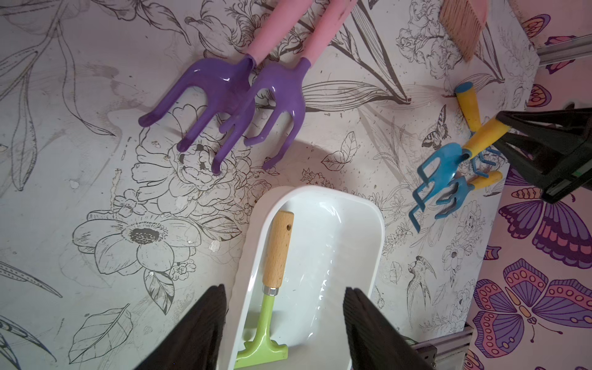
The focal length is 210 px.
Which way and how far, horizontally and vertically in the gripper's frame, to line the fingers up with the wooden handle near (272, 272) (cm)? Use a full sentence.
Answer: Aligning the claw with the wooden handle near (272, 272) in the tool frame takes 1.5 centimetres to the left and 9.9 centimetres down.
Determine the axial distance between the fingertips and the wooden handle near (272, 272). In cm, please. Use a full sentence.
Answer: In the gripper's forward direction, the gap from the tips to the wooden handle near (272, 272) measures 10.0 centimetres.
